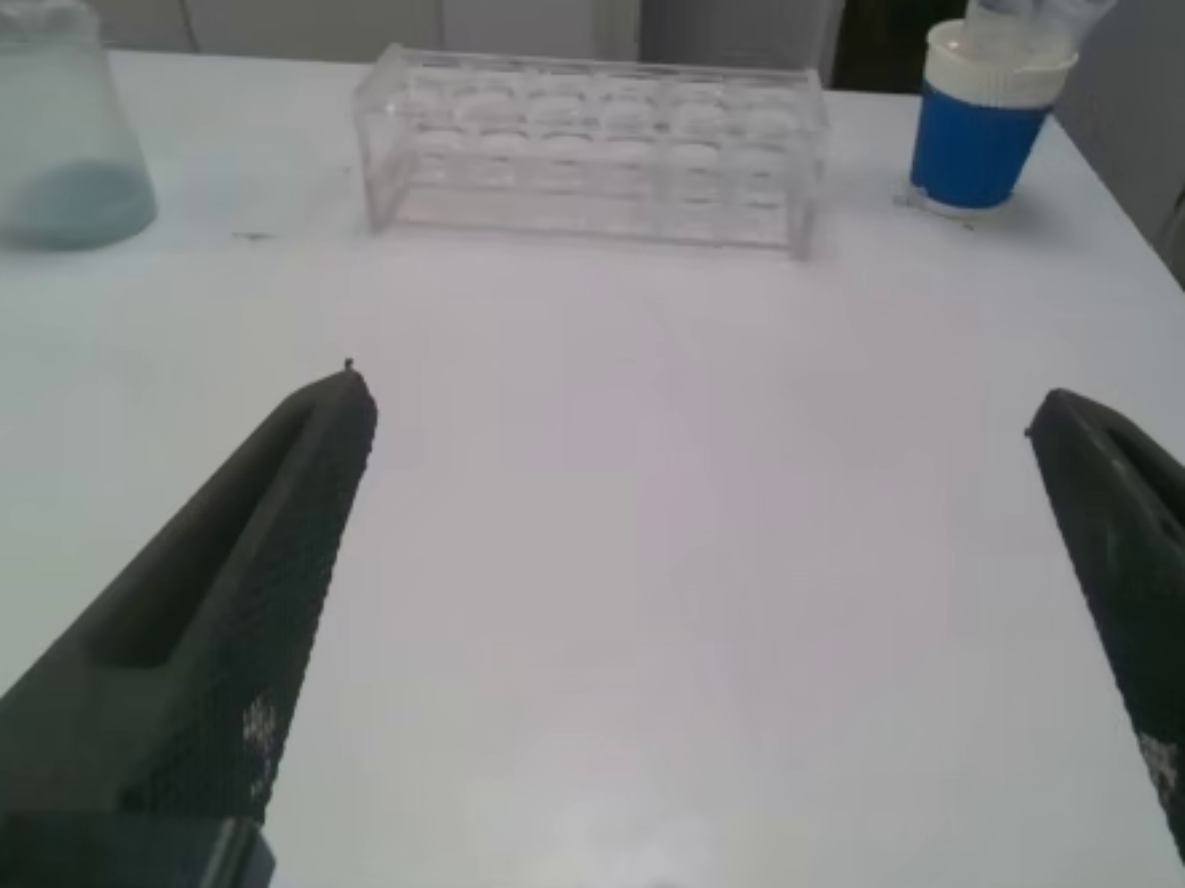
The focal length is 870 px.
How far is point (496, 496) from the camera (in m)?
0.330
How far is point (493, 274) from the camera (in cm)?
43.9
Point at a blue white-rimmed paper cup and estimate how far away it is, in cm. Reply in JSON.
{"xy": [985, 100], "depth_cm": 45.1}
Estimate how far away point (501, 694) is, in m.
0.270
